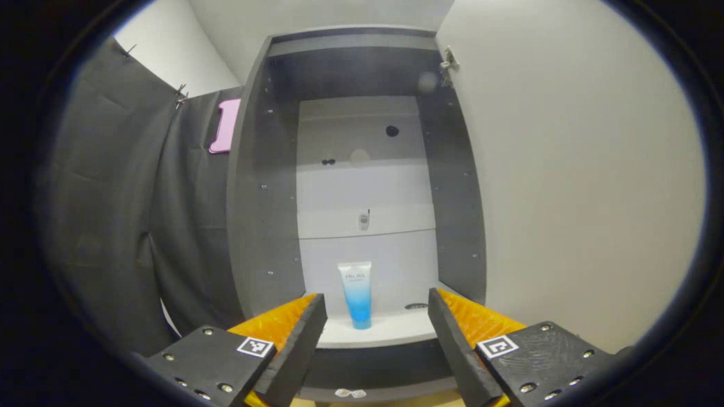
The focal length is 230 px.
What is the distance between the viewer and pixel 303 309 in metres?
0.125

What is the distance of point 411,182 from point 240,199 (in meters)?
0.457

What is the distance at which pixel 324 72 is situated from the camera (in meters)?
0.449

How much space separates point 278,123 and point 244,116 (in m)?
0.176

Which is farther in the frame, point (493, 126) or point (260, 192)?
point (260, 192)

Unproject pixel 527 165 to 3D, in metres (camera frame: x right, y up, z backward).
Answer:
(0.186, 0.045, -0.195)

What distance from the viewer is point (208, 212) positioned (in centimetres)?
79.8

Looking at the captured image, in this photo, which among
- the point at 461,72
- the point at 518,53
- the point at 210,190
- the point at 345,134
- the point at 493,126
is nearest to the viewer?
the point at 518,53

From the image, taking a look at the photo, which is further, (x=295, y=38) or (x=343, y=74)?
(x=343, y=74)

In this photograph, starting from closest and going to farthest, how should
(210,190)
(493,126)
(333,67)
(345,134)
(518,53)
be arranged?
1. (518,53)
2. (493,126)
3. (333,67)
4. (345,134)
5. (210,190)

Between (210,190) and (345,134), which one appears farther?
(210,190)

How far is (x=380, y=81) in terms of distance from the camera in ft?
1.689

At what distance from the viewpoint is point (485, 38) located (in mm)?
192

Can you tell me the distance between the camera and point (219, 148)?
86.3cm

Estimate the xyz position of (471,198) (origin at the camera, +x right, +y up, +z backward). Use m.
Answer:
(0.195, 0.008, -0.360)

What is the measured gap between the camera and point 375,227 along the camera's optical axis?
23.24 inches

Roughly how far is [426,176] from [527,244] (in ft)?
1.436

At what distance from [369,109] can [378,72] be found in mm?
192

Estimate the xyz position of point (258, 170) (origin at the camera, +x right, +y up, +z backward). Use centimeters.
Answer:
(-18.9, 6.4, -36.5)

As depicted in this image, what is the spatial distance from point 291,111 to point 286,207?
12.35 inches

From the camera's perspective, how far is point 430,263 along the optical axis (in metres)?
0.574

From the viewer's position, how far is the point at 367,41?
1.104 feet

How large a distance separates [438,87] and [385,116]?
0.244m
